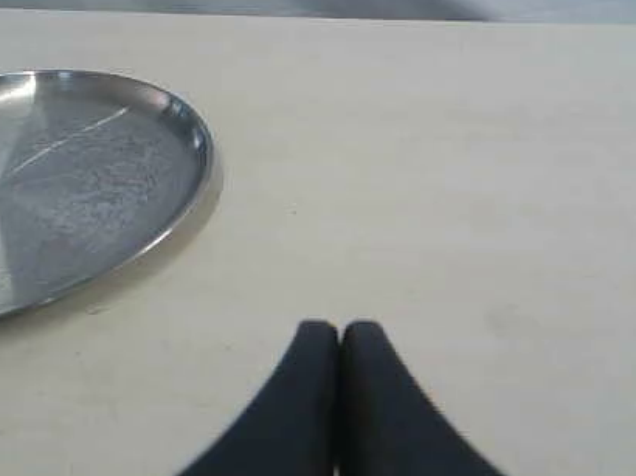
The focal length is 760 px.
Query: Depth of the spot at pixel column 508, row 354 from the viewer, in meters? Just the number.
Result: 0.360
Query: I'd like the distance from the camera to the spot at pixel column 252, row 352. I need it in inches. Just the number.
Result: 14.3
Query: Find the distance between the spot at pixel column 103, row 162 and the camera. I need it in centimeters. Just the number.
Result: 49.3
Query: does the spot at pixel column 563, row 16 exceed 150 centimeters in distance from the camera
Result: no
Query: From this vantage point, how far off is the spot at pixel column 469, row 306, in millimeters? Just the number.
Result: 387
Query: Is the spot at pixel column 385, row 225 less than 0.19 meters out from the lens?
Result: no
